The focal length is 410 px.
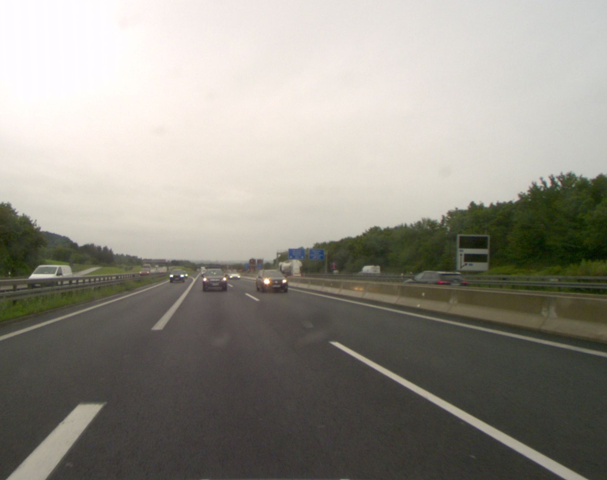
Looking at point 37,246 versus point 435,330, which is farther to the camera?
point 37,246

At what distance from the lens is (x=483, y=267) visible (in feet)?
240

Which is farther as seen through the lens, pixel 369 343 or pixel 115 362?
pixel 369 343

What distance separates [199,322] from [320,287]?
15.9m

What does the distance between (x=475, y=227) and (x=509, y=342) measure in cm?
7405

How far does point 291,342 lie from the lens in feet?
30.4

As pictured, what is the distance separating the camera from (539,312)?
35.6ft

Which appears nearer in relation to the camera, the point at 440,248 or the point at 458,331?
the point at 458,331

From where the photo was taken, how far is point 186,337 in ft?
31.8

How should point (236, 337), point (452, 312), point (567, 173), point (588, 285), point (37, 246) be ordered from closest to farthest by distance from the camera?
point (236, 337), point (452, 312), point (588, 285), point (37, 246), point (567, 173)

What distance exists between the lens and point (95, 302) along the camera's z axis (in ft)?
67.7

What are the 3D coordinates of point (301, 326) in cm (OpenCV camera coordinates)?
(-20, 245, 1184)

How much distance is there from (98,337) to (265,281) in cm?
1968

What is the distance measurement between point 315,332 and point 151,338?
4.18 m

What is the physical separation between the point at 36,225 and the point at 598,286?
199ft

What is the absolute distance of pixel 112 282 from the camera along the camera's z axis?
91.9 ft

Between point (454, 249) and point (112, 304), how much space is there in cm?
7049

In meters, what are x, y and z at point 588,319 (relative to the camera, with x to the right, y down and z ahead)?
(5.40, 1.64, 9.71)

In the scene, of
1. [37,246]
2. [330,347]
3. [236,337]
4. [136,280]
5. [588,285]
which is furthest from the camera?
[37,246]

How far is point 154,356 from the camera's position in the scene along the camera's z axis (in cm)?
751

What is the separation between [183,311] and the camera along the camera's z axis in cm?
1550

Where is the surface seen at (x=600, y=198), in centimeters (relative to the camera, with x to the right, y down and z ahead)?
(3579, -469, 6353)

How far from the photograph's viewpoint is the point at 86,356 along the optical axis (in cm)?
738
